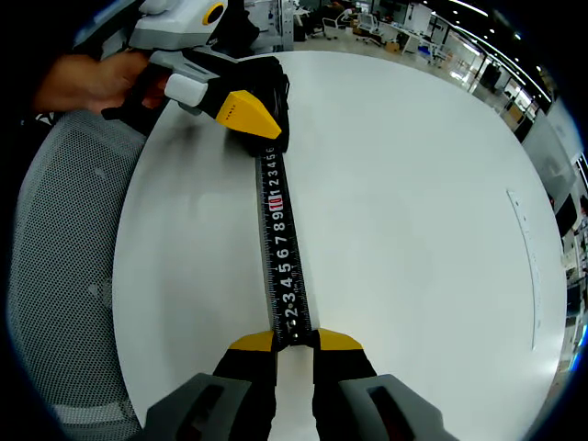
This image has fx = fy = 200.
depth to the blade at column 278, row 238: 5 inches
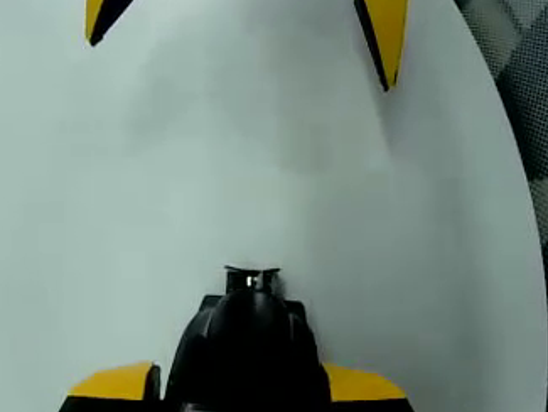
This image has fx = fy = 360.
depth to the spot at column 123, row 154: 8 inches
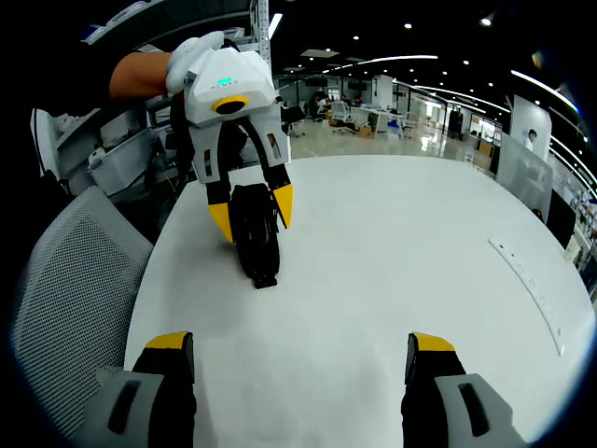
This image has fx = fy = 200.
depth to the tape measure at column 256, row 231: 7 inches
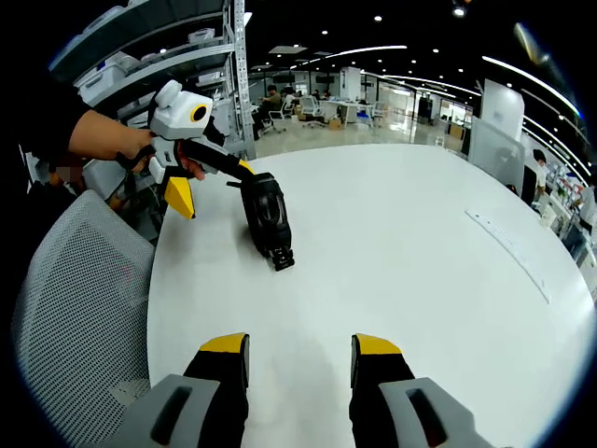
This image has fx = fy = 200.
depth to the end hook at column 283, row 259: 9 inches
